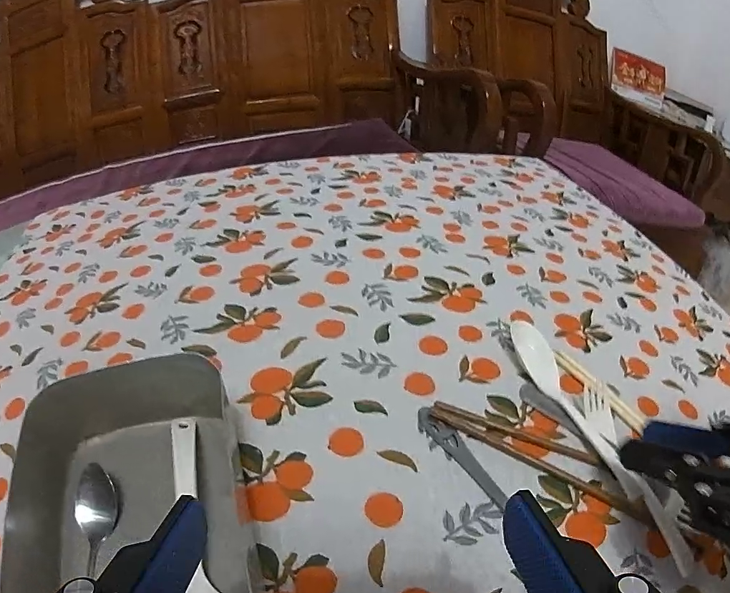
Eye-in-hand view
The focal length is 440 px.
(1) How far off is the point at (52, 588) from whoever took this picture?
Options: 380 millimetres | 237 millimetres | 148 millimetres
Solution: 148 millimetres
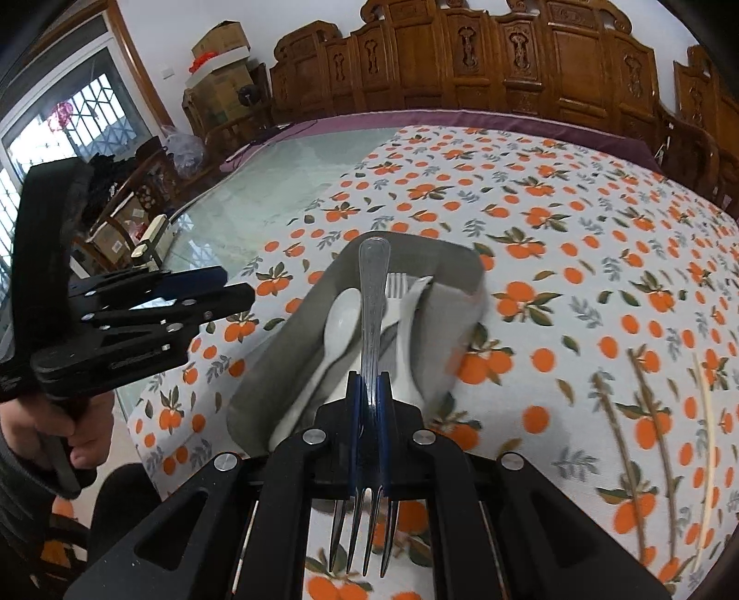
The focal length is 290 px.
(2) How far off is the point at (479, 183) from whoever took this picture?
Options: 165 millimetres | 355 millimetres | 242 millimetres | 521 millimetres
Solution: 355 millimetres
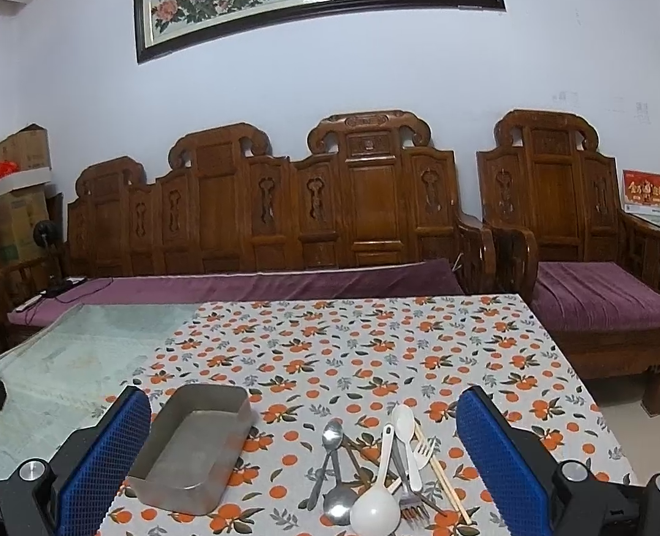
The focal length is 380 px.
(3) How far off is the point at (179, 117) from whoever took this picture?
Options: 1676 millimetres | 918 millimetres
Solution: 1676 millimetres
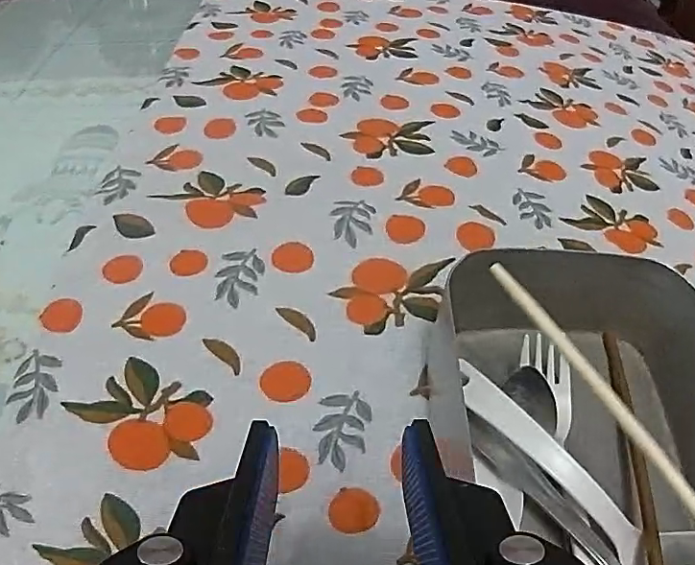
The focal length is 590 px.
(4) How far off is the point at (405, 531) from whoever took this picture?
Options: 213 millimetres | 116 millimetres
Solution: 213 millimetres
